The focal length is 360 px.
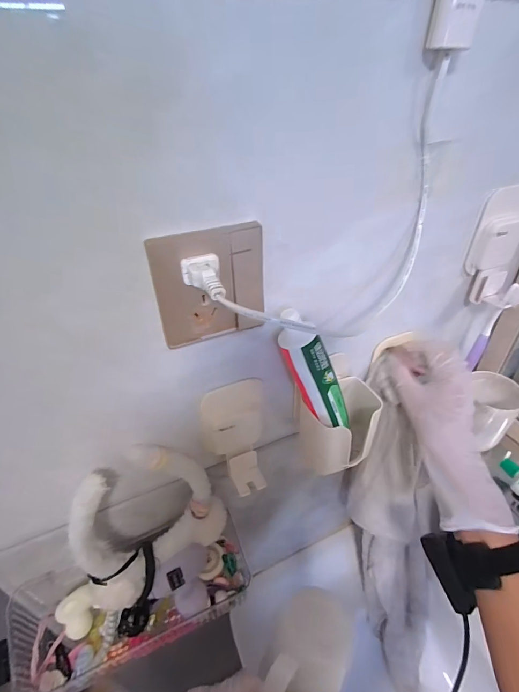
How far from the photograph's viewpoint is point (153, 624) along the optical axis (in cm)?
39.4

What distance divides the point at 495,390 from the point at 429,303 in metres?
0.18

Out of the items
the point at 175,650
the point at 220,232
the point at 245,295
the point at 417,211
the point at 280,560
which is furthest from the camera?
the point at 175,650

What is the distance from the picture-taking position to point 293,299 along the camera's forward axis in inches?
12.79

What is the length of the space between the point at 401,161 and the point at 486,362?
1.170ft

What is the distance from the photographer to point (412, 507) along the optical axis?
0.50 metres

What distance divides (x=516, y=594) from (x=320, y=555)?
0.40m

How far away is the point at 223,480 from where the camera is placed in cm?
45.1

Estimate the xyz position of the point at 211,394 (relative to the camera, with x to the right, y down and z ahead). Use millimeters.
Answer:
(-46, 46, 343)

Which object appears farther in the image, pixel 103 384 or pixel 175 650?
pixel 175 650

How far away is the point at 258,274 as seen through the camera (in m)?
0.29

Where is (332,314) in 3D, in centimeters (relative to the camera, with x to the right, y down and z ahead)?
(7.2, -3.1, 35.6)

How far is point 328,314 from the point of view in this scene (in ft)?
1.16

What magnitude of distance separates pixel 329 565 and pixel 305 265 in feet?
1.86

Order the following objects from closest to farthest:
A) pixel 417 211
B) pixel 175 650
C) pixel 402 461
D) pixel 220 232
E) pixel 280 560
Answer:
pixel 220 232, pixel 417 211, pixel 402 461, pixel 280 560, pixel 175 650

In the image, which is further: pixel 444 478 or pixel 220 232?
pixel 444 478

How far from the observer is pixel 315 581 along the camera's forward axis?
62.4 cm

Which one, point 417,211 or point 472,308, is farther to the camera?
point 472,308

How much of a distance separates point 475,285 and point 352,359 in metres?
0.17

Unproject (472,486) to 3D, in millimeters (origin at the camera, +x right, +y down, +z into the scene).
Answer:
(205, 136, 347)

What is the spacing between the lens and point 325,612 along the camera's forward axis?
35.6 cm

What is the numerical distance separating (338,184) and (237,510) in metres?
0.40

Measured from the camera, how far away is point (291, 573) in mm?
630
